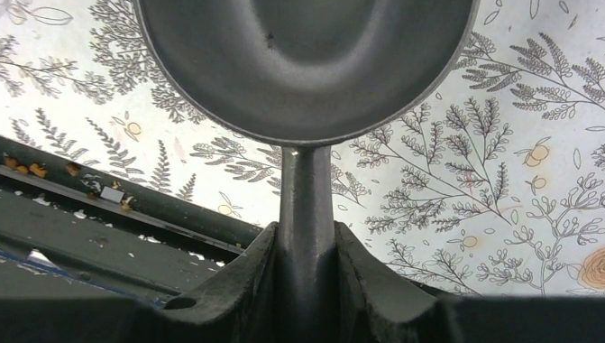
Compare the depth of the spot at pixel (225,24) and the spot at pixel (157,45). Which is farther?

spot at pixel (225,24)

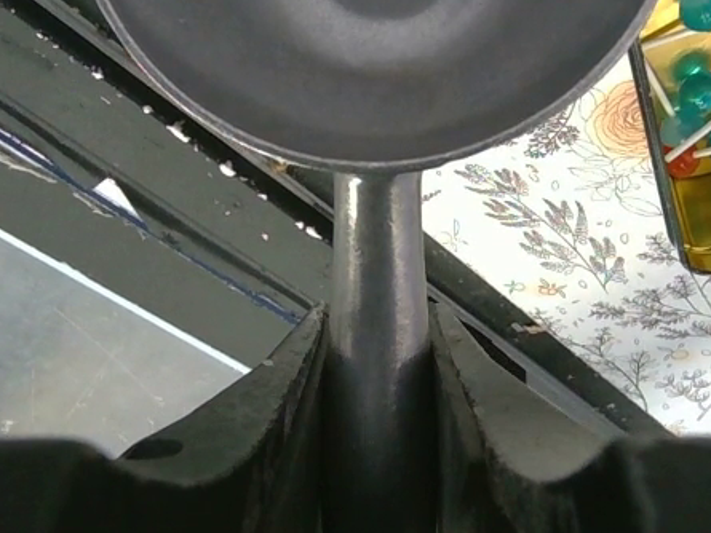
Compare the depth of the spot at pixel (436,471) and the spot at pixel (51,10). Which is farther?

spot at pixel (51,10)

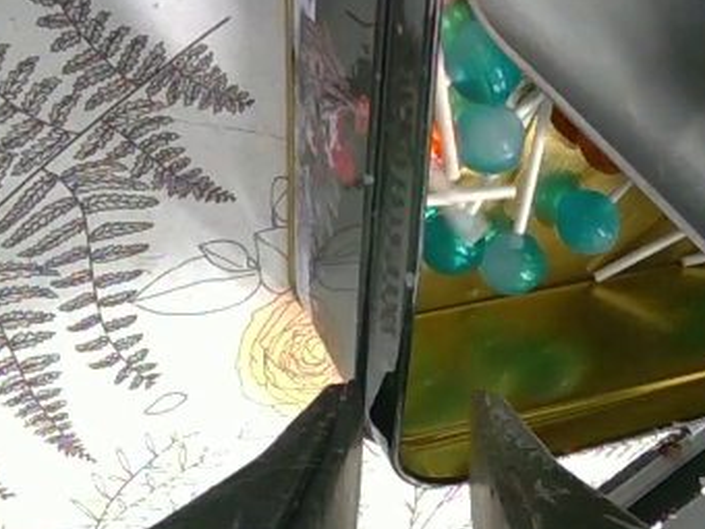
Compare the depth of the spot at pixel (21,102) and the spot at pixel (7,403). Which is farther?

spot at pixel (7,403)

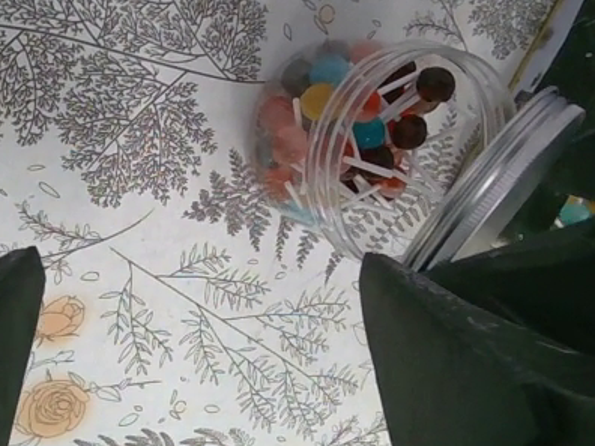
Compare the depth of the spot at pixel (406,305) and the spot at pixel (27,239). Which is farther?

spot at pixel (27,239)

